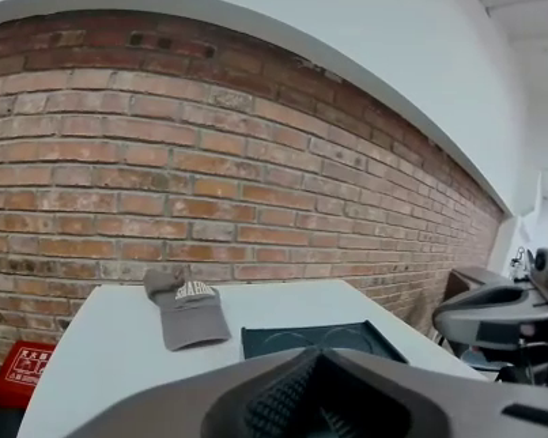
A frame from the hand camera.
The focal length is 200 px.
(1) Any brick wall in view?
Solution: yes
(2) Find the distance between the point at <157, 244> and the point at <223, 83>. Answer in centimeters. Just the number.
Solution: 44
